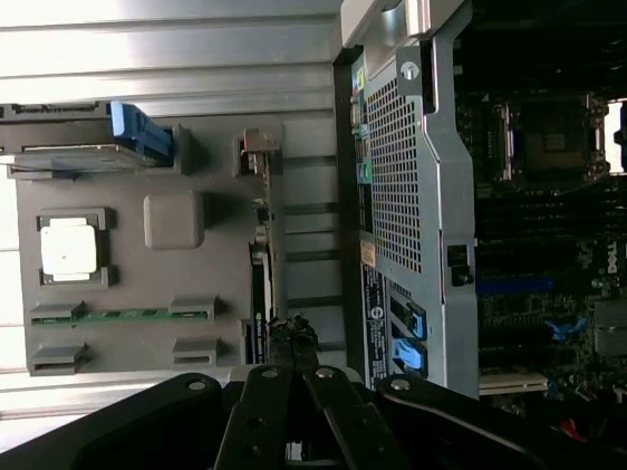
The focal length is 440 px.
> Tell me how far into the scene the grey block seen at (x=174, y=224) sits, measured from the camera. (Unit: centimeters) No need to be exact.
22 centimeters
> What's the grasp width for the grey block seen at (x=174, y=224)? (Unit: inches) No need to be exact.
1 inch
